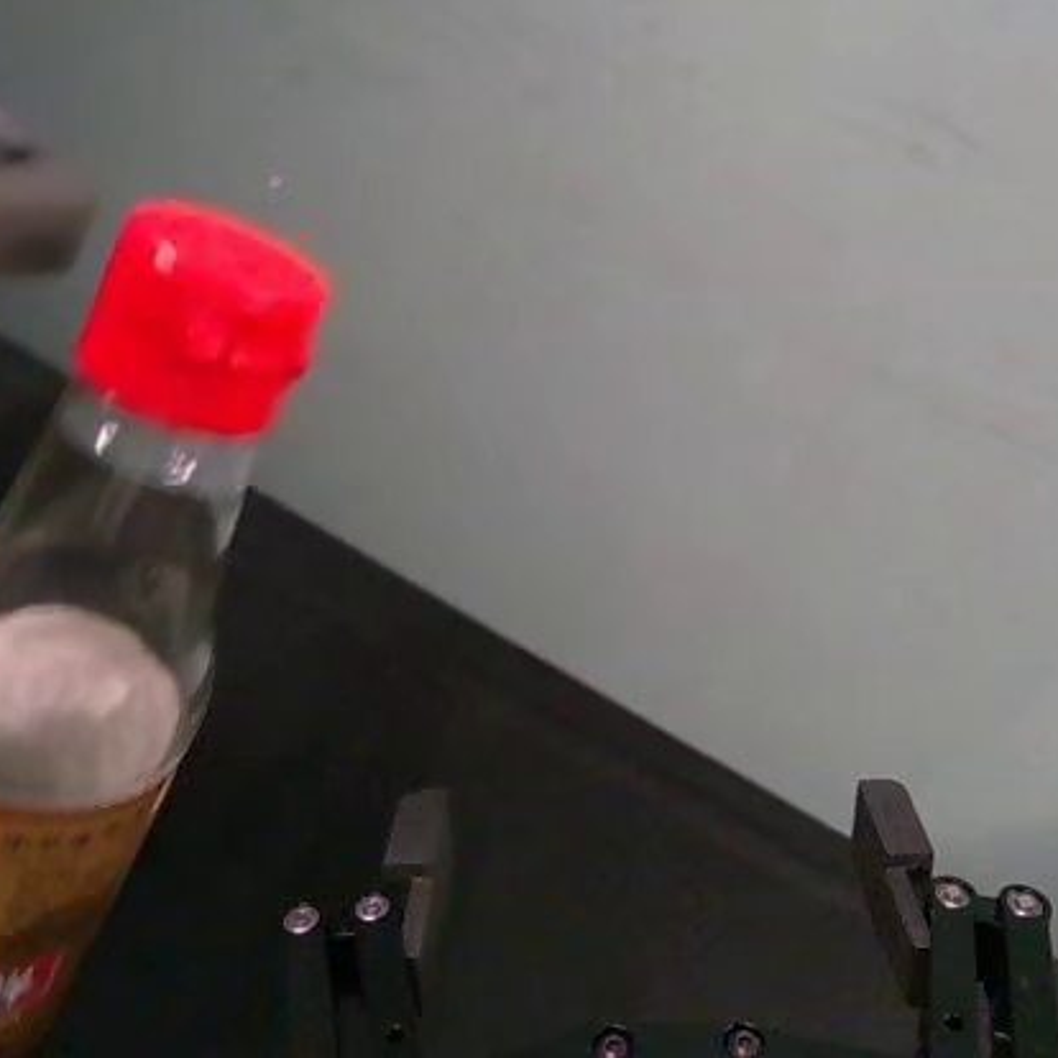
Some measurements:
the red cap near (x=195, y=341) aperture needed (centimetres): 3
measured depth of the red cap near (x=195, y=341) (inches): 5
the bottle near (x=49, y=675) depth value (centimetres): 15
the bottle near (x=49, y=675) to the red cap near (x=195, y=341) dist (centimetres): 6
